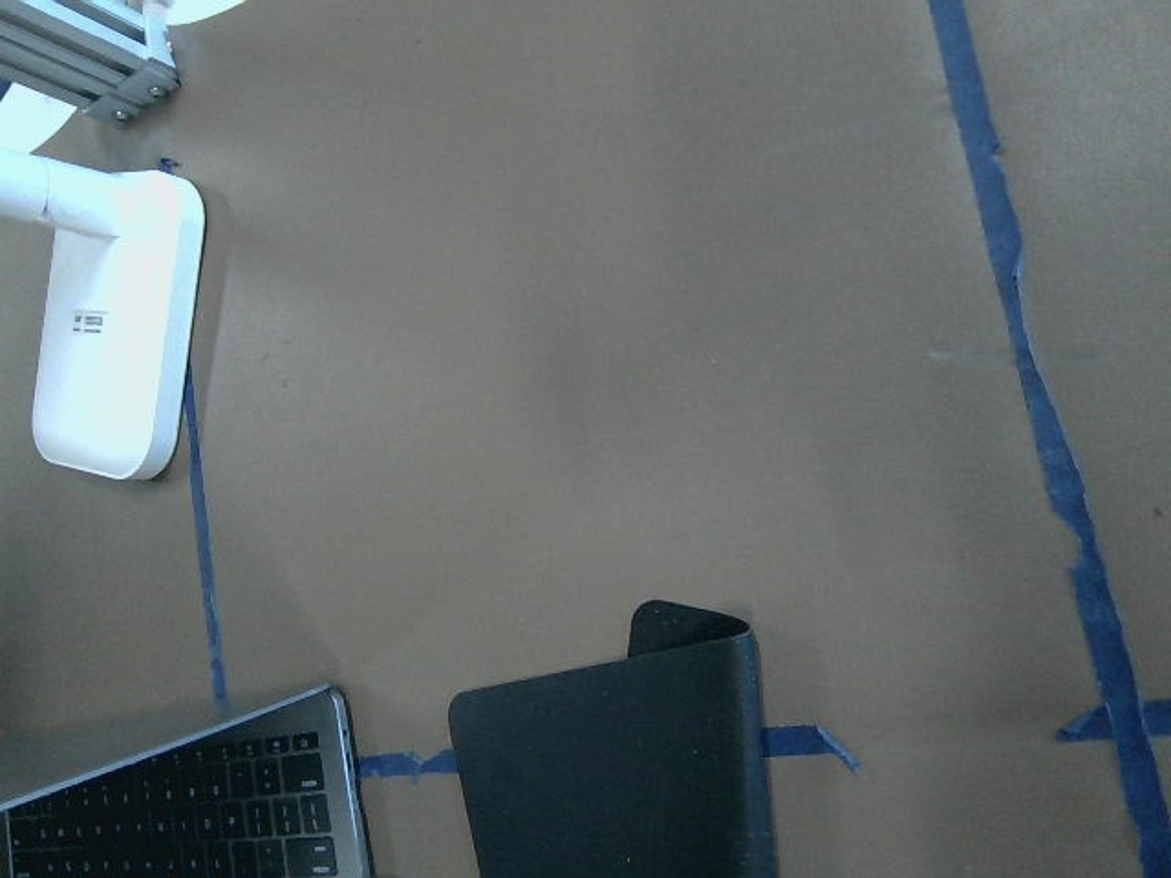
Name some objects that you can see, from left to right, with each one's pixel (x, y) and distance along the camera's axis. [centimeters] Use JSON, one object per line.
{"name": "metal aluminum frame", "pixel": [108, 59], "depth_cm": 44.1}
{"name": "white desk lamp", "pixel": [119, 311], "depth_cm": 45.9}
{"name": "blue tape", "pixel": [205, 560], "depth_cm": 44.6}
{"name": "laptop", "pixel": [244, 791], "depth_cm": 40.6}
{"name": "black folded mouse pad", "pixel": [648, 763], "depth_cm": 30.8}
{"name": "blue tape", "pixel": [784, 741], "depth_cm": 29.2}
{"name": "blue tape", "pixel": [1065, 487], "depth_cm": 25.6}

